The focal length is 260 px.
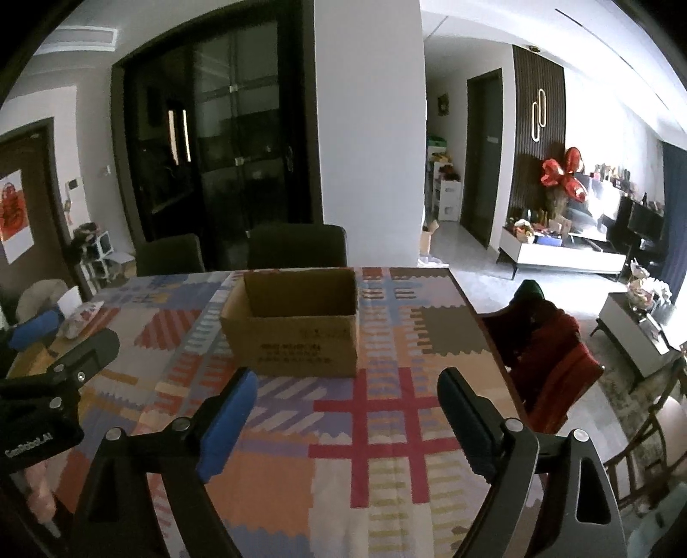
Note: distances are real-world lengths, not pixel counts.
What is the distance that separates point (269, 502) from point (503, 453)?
0.363m

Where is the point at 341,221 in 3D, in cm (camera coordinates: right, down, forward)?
(-3.4, -44.0, 153.4)

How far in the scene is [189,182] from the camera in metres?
1.548

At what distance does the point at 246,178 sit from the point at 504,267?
8.025 feet

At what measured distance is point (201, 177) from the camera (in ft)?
4.762

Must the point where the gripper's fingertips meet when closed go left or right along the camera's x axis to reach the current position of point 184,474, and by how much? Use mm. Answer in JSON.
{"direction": "left", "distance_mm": 48}

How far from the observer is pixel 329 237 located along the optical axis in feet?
2.870

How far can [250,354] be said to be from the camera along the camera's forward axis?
1.460ft

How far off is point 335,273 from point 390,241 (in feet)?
3.839

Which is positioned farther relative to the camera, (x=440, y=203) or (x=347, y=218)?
(x=440, y=203)

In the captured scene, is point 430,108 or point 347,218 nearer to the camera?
point 347,218

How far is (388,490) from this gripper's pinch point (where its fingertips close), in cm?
29.6

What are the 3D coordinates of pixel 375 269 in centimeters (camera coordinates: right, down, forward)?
(8.7, -8.2, 82.9)

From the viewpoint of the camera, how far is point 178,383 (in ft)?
1.490

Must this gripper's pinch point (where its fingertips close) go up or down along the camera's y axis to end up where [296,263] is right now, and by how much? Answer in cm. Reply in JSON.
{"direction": "up", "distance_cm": 14.7}

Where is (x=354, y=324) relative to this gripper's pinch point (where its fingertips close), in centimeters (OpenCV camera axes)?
(1.0, 0.8, 27.4)

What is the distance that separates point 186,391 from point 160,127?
6.423ft

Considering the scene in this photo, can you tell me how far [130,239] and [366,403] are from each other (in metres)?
2.194

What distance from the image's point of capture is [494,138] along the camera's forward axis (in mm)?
2216

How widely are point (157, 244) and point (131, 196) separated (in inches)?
44.15

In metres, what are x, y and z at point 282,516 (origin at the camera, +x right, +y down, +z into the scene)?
(-0.090, 0.304, 0.263)

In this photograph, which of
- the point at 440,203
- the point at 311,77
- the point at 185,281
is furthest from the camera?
the point at 440,203

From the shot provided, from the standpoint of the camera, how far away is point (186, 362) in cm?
50.4

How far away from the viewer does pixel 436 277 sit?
0.776 m

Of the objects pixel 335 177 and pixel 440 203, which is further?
pixel 440 203

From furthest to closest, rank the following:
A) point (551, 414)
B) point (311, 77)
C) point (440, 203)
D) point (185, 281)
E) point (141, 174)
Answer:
point (440, 203) → point (141, 174) → point (311, 77) → point (185, 281) → point (551, 414)

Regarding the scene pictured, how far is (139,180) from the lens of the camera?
1438 mm
